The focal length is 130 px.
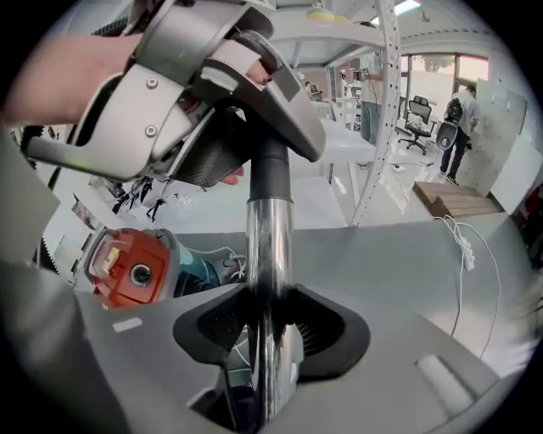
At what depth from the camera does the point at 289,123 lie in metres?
0.072

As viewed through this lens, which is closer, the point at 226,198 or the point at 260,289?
the point at 260,289

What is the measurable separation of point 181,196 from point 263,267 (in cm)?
190.7

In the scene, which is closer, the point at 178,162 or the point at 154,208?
the point at 178,162

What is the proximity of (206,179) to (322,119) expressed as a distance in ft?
3.074

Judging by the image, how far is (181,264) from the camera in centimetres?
29.6

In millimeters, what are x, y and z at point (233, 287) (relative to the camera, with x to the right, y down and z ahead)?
(-30, 54, 91)

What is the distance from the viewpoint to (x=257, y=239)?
0.294 ft

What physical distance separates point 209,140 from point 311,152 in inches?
3.31

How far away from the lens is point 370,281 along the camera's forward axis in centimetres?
40.2

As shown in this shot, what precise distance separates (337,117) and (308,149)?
2.807 feet

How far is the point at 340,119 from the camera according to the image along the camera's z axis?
0.606m

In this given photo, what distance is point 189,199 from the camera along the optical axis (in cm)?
136.7

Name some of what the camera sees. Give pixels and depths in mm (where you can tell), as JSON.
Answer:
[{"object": "chrome wand", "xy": [270, 253], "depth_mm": 87}, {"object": "black handle cuff", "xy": [270, 174], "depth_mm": 93}, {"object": "person", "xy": [458, 119]}, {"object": "red canister vacuum", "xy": [131, 267]}]

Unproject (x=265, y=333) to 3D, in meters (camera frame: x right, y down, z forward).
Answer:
(-0.006, 0.090, 0.081)

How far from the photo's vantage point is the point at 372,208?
987 millimetres

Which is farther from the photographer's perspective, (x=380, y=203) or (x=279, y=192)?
(x=380, y=203)

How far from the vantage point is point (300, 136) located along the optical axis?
0.084 m
